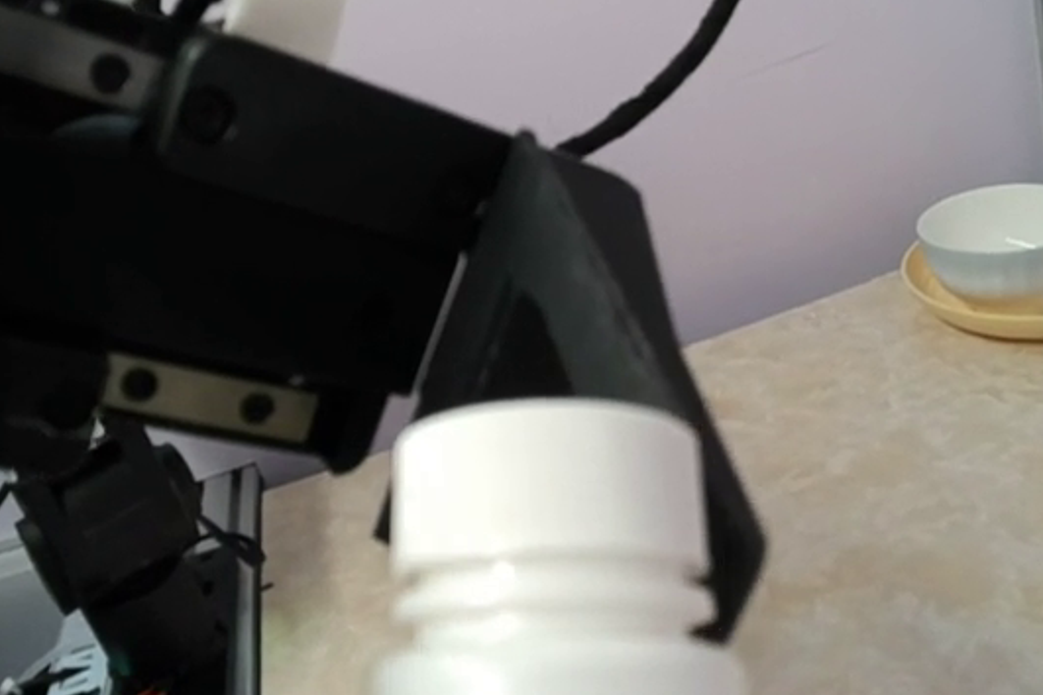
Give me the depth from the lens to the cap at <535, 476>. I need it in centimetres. It's 7.8 centimetres away.
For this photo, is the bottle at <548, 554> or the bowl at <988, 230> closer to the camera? It's the bottle.
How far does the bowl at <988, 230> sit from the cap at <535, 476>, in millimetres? Approximately 677 millimetres.
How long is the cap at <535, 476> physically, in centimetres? I'd put the cap at <535, 476> at 2.7 centimetres.
